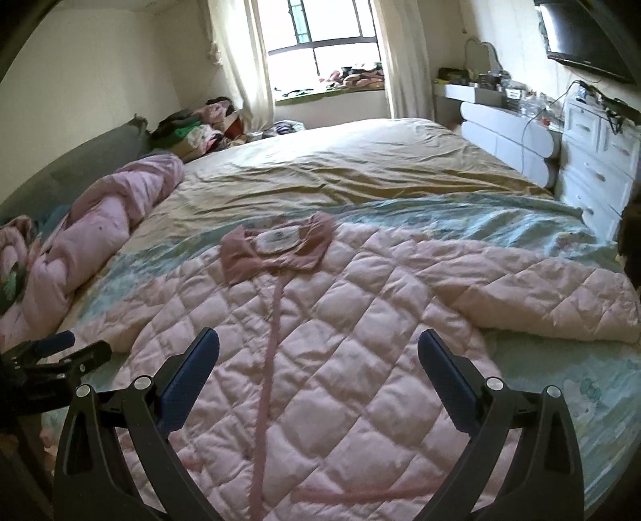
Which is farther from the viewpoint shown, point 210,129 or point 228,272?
point 210,129

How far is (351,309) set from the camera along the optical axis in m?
0.325

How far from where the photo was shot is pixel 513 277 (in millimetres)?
268

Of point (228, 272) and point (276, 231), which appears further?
point (276, 231)

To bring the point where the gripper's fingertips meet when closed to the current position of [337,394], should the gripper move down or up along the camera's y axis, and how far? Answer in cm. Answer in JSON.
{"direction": "down", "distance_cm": 10.2}

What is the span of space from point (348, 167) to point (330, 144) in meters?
0.395

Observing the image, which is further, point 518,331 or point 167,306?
point 167,306

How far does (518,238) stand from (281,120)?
100.47 inches

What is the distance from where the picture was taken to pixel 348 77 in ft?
6.870

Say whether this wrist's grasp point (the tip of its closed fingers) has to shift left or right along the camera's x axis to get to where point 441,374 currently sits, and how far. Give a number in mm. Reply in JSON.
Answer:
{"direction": "right", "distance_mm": 49}

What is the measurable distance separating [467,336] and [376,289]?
14.3 centimetres

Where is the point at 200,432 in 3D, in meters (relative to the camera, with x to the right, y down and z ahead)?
(-0.137, 0.195, 0.210)

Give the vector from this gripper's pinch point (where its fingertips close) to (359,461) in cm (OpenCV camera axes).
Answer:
(3.7, 14.7, 4.3)

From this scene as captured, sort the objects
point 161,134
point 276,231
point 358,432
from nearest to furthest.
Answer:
point 358,432 → point 276,231 → point 161,134

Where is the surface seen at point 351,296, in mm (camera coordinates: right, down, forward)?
(45, 47, 341)

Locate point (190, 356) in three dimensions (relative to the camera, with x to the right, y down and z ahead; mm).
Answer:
(-53, 38, 86)

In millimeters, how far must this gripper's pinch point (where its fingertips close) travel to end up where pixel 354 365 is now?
156

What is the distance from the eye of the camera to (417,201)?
517 mm

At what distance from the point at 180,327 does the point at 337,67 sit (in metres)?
3.085

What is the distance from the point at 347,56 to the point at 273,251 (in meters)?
3.240

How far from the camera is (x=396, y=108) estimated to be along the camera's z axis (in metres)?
2.112

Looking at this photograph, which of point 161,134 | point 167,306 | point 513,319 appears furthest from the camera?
point 161,134

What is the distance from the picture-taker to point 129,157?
135.2 cm

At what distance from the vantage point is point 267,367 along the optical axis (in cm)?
28.0

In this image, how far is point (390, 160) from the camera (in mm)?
771

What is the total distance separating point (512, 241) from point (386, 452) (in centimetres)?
42.9

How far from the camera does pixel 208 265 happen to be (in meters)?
0.461
